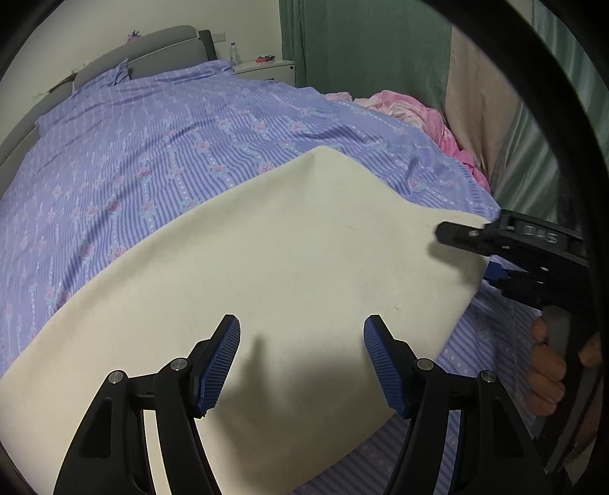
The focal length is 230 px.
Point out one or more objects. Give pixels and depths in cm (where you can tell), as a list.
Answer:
- white nightstand [267, 69]: 124.5 cm
- grey headboard [152, 50]
- purple striped bed sheet [152, 152]: 30.0 cm

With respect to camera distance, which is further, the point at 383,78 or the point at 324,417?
the point at 383,78

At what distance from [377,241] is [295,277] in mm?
84

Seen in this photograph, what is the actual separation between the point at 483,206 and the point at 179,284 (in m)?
0.375

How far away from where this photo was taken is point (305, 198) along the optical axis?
23.7 centimetres

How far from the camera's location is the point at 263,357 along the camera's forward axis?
0.480 feet

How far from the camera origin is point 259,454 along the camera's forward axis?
106 millimetres

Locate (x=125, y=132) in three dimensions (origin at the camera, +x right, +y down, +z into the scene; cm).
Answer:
(-43.3, -30.6, 38.4)

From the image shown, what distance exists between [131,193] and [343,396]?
1.095 ft

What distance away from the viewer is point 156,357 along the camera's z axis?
0.455 feet

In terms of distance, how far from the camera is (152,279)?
17.8 centimetres

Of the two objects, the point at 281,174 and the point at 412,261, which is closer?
the point at 412,261

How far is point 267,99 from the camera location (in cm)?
41.3

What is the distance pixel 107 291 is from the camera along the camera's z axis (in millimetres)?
168

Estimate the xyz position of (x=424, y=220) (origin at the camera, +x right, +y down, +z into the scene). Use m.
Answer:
(0.132, -0.040, 0.225)

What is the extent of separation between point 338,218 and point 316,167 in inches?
3.36

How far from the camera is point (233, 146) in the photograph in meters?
0.298

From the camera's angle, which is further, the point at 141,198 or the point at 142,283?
the point at 141,198
